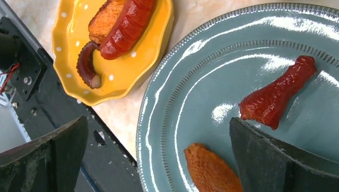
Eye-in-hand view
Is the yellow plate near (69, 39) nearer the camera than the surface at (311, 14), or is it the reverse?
The surface at (311, 14), I think.
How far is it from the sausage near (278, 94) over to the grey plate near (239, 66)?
The distance is about 1.7 in.
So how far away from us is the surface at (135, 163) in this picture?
Its depth is about 10.3 in.
